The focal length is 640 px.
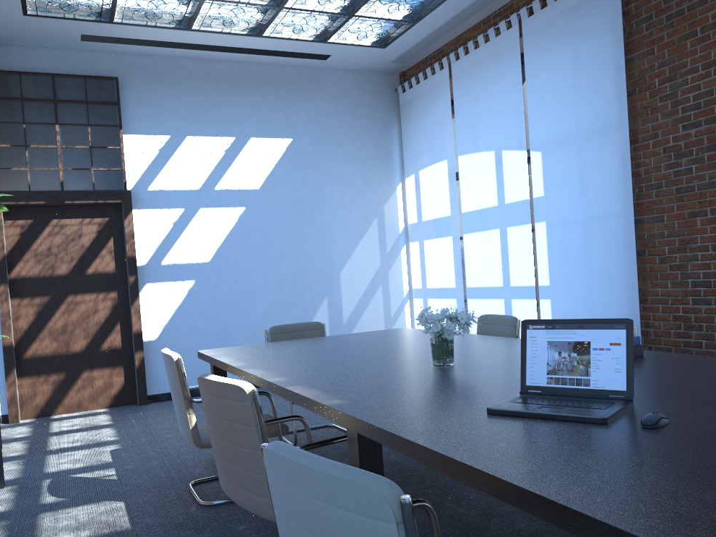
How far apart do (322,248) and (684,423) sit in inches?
262

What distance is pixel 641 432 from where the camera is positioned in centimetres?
174

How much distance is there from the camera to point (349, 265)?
8413 mm

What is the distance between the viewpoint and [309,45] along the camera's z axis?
7.56 m

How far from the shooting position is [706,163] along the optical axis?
475cm

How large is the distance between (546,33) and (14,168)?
5.56m

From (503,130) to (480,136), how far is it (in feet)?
1.37

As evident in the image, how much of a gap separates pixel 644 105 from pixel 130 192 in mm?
5287

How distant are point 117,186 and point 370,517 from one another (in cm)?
677

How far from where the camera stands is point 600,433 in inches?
69.5

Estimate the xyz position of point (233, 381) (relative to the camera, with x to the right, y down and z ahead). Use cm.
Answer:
(-48, 44, 246)

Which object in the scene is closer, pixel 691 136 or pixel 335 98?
pixel 691 136

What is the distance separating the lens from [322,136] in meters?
8.33

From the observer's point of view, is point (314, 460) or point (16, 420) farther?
point (16, 420)

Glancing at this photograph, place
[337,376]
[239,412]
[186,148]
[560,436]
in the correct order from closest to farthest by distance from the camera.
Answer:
[560,436] → [239,412] → [337,376] → [186,148]

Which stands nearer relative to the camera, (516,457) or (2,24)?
(516,457)

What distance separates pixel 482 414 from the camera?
209 cm

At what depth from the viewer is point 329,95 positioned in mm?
8392

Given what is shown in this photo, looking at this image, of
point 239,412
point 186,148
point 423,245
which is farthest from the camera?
point 423,245

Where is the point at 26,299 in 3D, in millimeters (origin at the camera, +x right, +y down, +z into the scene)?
(-3577, 336, 6880)

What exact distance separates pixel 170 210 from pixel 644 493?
6891mm

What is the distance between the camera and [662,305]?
16.9 ft

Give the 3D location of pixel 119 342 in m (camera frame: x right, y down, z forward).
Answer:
(-2.72, 0.85, 7.25)
